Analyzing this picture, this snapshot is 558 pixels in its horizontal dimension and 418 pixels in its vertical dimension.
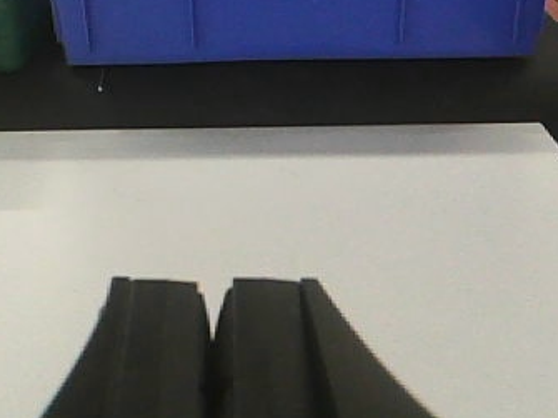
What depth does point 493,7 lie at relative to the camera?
72.9cm

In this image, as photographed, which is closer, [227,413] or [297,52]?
[227,413]

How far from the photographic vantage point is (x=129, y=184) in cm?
64.3

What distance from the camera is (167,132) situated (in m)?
0.73

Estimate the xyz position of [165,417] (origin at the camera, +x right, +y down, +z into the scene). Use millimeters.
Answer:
(-12, 21, 88)

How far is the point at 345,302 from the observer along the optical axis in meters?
0.51

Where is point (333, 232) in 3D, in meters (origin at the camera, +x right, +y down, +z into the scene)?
(0.038, 0.016, 0.577)

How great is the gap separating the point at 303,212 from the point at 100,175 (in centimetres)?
17.3

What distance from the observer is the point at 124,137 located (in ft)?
2.36

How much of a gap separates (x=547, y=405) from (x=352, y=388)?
371 millimetres

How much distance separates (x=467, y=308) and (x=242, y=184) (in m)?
0.21

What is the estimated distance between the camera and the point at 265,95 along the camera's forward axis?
74.3 cm

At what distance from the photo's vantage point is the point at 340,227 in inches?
22.98

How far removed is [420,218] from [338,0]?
240 mm

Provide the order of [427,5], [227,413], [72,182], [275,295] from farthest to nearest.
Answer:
1. [427,5]
2. [72,182]
3. [275,295]
4. [227,413]

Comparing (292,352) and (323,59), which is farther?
(323,59)

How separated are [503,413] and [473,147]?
1.006 ft

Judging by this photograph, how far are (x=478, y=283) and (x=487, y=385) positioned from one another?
9.0cm

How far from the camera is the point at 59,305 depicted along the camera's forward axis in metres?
0.51

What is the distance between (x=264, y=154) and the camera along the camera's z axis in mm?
686

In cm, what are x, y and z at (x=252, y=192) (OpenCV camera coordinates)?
(-2.0, -1.3, 63.1)

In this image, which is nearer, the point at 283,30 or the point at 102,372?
the point at 102,372

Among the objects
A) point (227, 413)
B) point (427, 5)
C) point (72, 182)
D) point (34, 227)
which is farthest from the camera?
point (427, 5)
